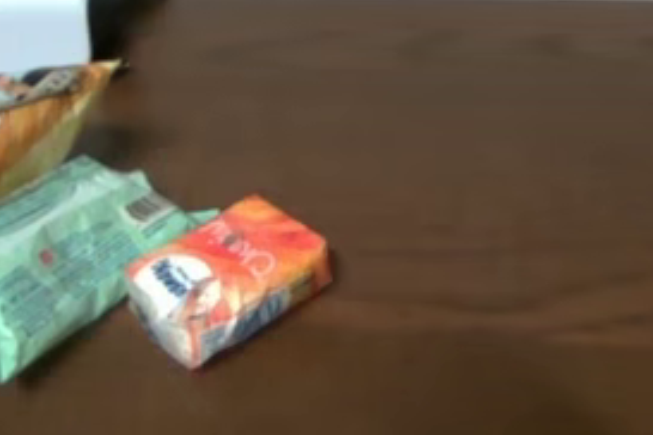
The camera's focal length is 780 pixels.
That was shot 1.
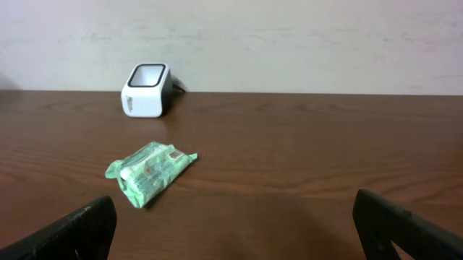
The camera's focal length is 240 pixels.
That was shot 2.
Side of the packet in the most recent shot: left.
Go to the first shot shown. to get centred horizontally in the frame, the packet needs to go right.
